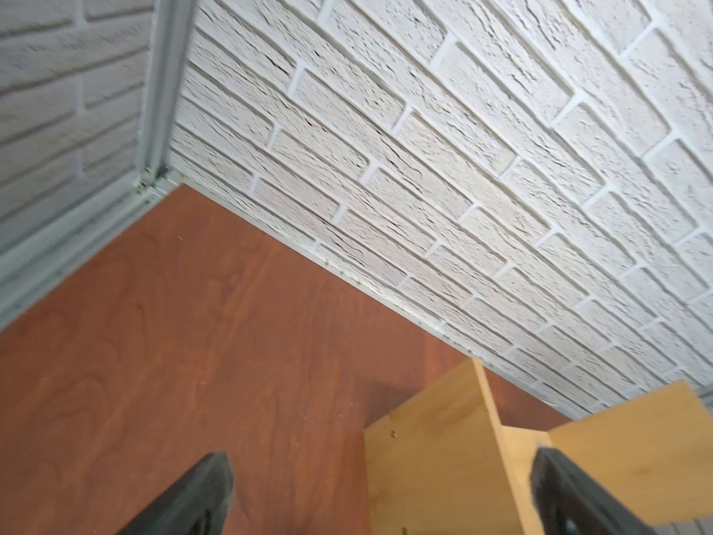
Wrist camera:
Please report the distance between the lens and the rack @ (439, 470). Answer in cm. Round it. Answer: 32
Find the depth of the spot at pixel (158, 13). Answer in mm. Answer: 409
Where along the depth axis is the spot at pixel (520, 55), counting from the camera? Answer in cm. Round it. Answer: 39
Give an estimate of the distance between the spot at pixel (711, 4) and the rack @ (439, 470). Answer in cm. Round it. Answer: 54
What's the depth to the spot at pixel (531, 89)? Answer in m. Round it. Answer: 0.40
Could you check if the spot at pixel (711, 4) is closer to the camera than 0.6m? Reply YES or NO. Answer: YES
